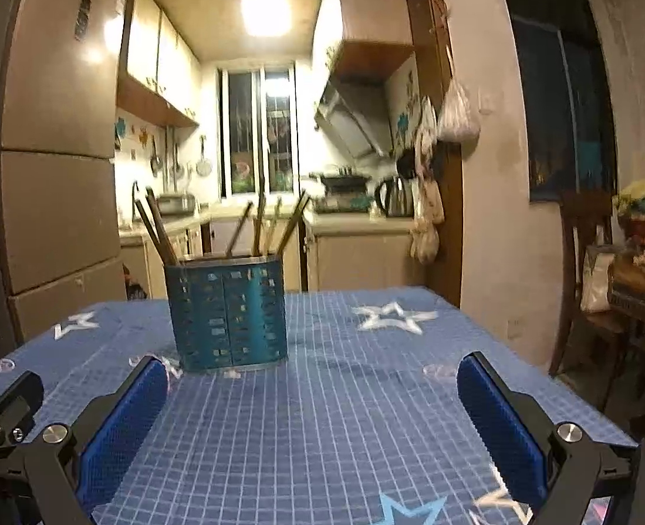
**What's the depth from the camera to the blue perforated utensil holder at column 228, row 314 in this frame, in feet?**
1.4 ft

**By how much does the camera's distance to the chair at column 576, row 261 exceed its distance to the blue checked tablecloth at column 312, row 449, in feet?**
3.8 ft

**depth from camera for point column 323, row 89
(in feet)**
7.5 ft

